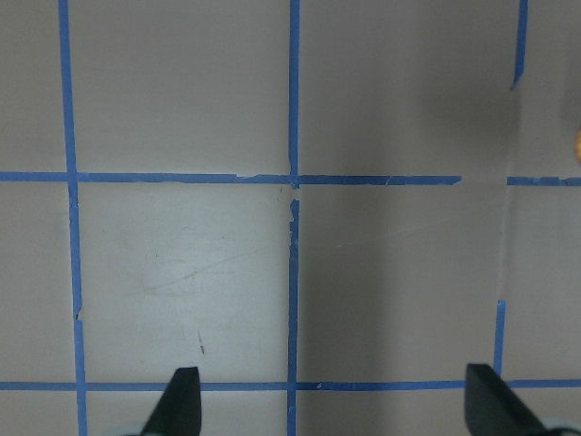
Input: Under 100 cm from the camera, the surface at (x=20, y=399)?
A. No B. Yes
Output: B.
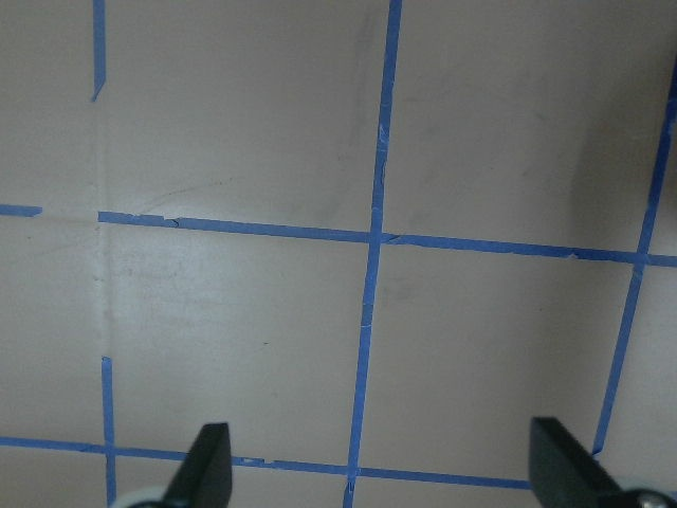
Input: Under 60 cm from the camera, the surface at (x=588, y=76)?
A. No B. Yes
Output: B.
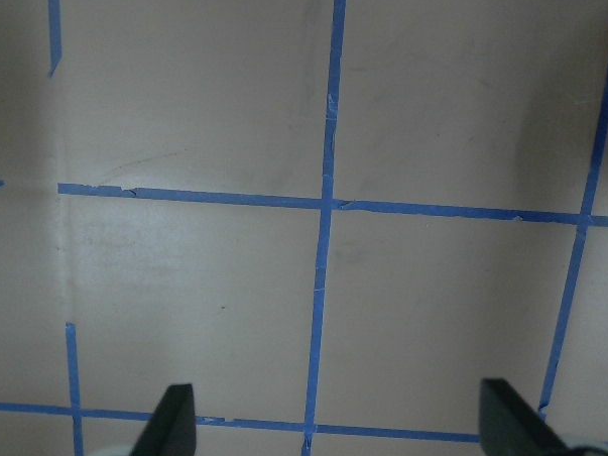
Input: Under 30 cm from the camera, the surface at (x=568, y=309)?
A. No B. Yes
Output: A.
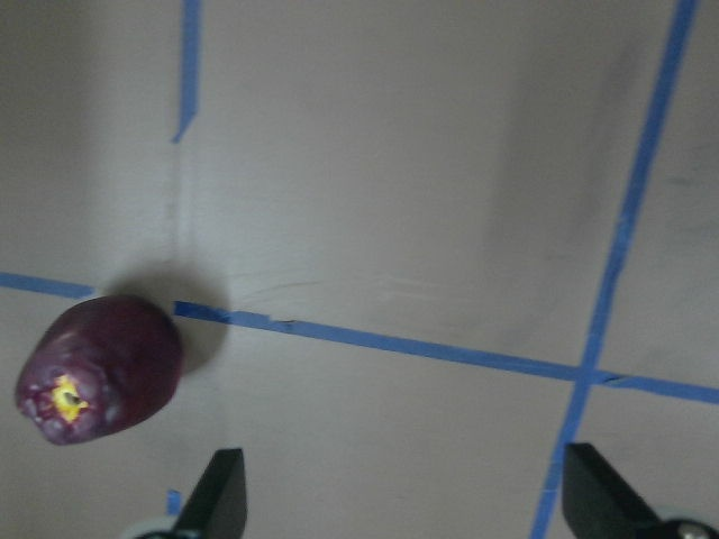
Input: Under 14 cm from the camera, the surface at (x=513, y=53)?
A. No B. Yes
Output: A.
